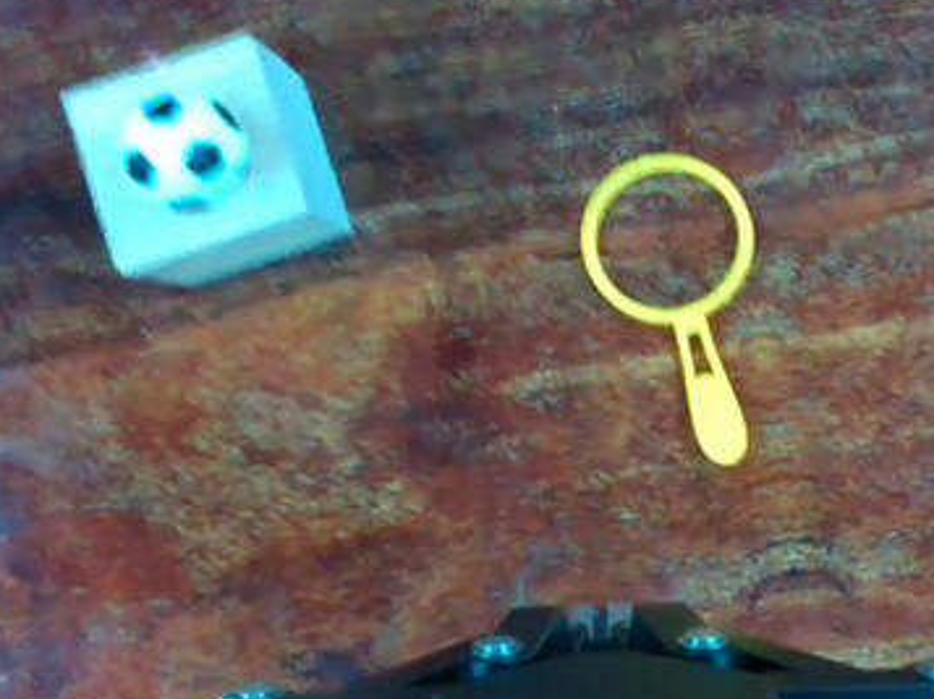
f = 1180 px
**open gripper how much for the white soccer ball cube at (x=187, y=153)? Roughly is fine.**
3 centimeters.

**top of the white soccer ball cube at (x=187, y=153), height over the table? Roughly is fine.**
9 centimeters.

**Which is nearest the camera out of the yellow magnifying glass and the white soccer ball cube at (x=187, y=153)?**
The white soccer ball cube.

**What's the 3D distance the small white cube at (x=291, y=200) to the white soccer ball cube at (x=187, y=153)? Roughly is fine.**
4 centimeters.

